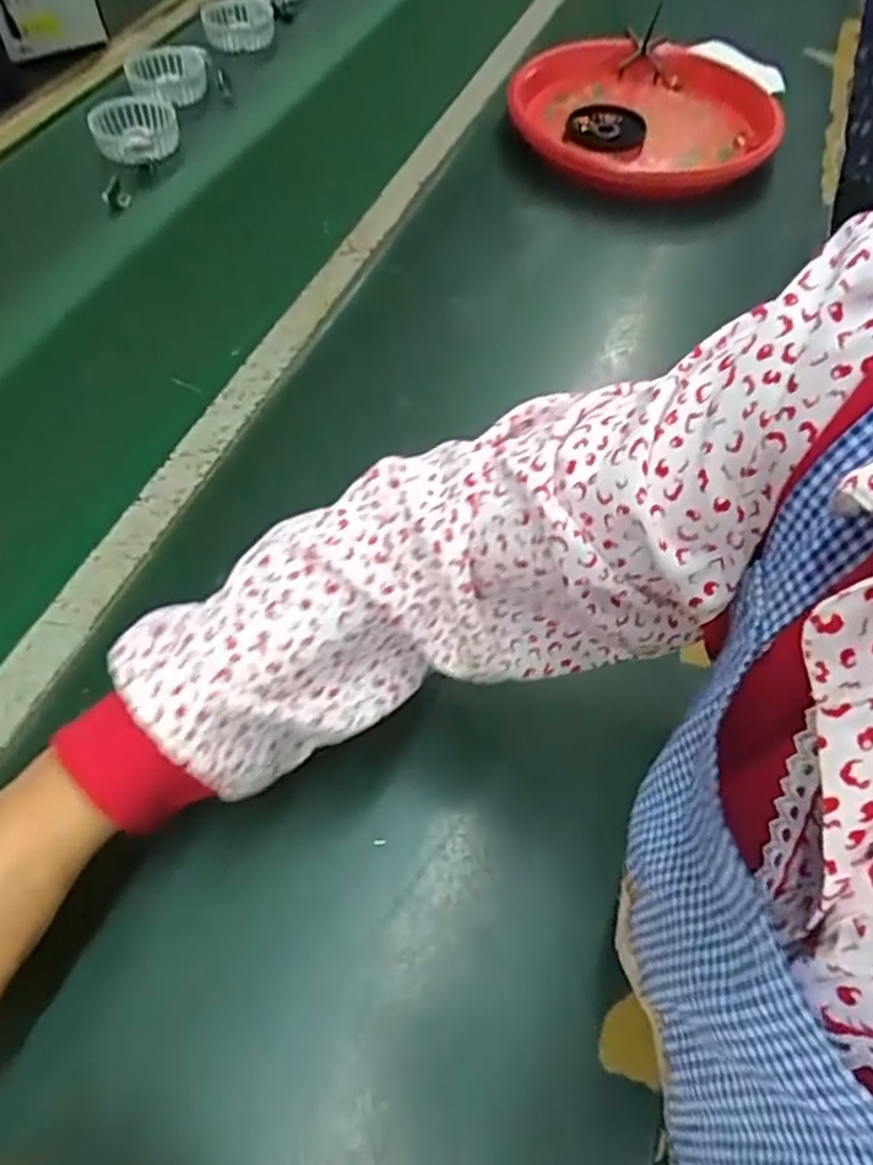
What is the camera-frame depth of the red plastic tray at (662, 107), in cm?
84.2
